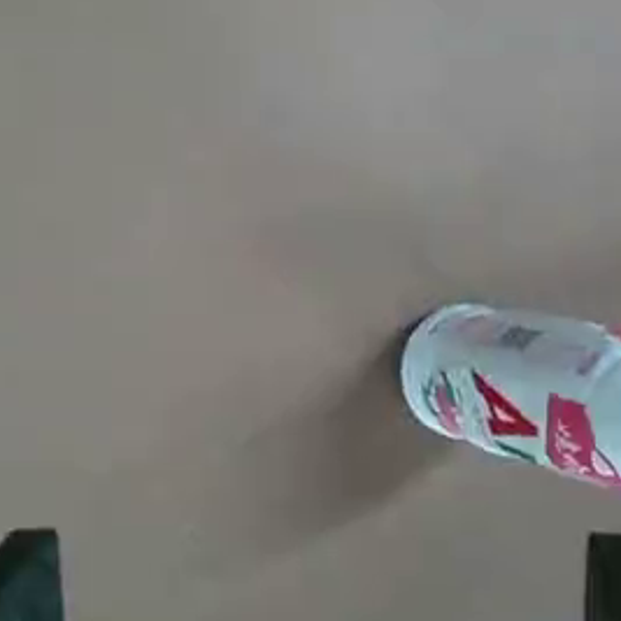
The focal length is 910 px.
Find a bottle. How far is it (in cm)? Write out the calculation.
Pixel: (566, 396)
Edges: (564, 474), (608, 329)
Size in pixels = sqrt((608 - 564)^2 + (474 - 329)^2) = 152 px
Physical size ≈ 5.7 cm
Distance from the camera = focal length * physical size / size in pixels = 910 * 5.7 / 152 = 34.1 cm
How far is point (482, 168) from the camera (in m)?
0.47
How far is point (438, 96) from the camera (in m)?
0.46
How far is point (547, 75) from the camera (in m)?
0.49
